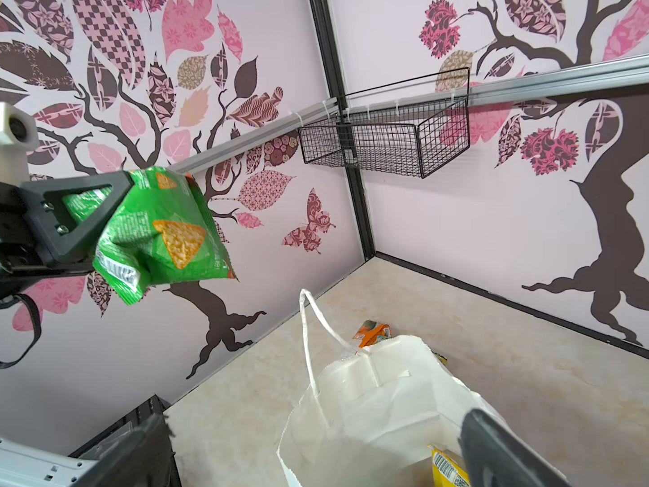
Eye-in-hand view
Suppose the yellow packet at <450, 485> is pushed on its left side, camera view. Does it slide toward the green snack packet at <162, 234>?
Options: no | yes
no
Fill the blank with right or left so the sentence is incorrect for the camera view: 'The gripper is not to the ___ of the green snack packet at <162, 234>.'
Options: left | right
right
If this photo were turned upside down, which would then appear lower in it: the yellow packet at <450, 485> or the green snack packet at <162, 234>?
Options: the green snack packet | the yellow packet
the green snack packet
In the camera image, with column numbers increasing leftward, does the yellow packet at <450, 485> have a smaller or larger column number than the gripper?
Options: smaller | larger
smaller
